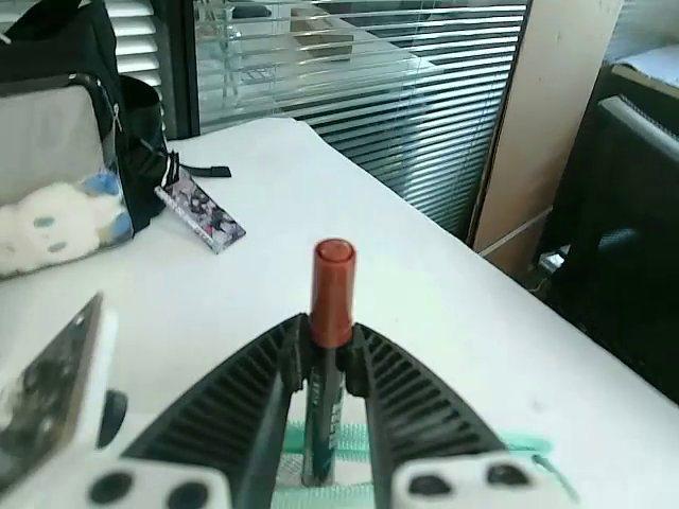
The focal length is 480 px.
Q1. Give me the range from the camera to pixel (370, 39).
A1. Approximately 874 millimeters

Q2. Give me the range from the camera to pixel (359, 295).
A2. Approximately 506 millimeters

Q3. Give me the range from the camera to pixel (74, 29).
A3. Approximately 413 millimeters

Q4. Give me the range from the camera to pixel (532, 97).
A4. Approximately 1098 millimeters

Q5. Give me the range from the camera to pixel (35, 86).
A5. Approximately 384 millimeters

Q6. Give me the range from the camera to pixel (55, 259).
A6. Approximately 459 millimeters

